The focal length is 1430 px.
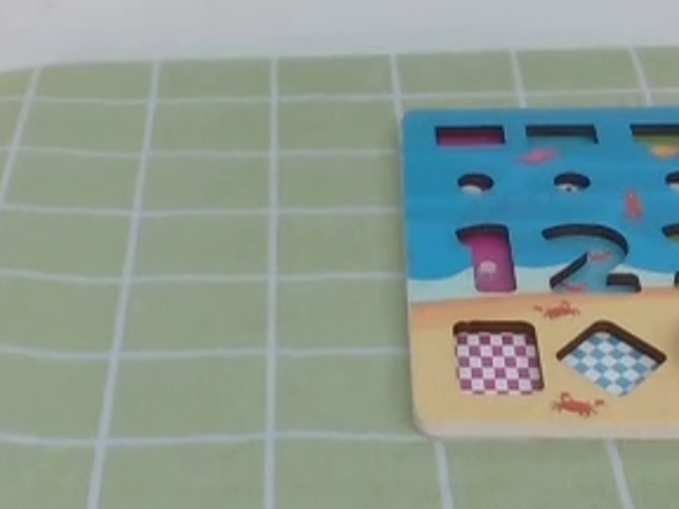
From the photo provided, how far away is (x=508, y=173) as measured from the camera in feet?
1.664

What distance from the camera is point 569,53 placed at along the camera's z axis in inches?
23.34

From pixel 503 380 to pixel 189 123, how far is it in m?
0.188

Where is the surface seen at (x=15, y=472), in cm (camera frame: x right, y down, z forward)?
(-8.8, 5.9, 38.3)

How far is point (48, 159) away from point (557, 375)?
0.211m

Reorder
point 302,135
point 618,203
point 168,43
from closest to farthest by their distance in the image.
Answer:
point 618,203
point 302,135
point 168,43

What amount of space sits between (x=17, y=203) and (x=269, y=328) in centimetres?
11.4

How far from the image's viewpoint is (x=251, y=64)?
1.920ft

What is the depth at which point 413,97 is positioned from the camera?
562 millimetres

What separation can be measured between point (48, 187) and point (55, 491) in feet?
0.514

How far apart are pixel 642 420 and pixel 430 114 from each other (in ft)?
0.596

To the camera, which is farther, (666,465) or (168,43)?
(168,43)

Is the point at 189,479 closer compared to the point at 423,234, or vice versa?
the point at 189,479

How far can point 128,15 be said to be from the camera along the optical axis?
58.0 cm

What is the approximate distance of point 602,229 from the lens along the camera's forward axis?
0.478m

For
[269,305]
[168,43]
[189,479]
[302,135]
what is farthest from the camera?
[168,43]

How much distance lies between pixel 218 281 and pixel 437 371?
8.4 cm

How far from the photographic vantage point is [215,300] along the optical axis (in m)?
0.451

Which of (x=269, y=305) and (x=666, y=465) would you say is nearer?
(x=666, y=465)

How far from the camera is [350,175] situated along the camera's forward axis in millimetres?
516

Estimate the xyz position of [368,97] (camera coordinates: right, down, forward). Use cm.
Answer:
(1.1, -6.0, 56.2)

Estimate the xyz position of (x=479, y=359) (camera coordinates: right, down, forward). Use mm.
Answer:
(41, 31, 422)

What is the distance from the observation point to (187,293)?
0.455 m
